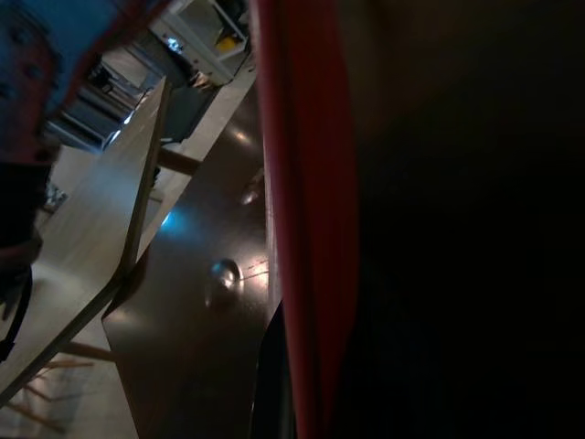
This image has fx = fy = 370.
Q1. Looking at this photo, what's the depth of the point at x=288, y=75, in centimetres? A rough figure will do. Number only.
A1. 6

Q2. How far back from the lens is the point at x=285, y=89, in centimetres? A rough figure will do. Number only.
A2. 6

Q3. Depth estimate for the point at x=303, y=154, please. Answer in centimetres. A rough figure will do. Number only.
A3. 6

Q4. Find the real distance, not the image one, between the point at x=303, y=154 and the point at x=285, y=89. Answer in centimetres. A rough figure will do. Number only.
A4. 1

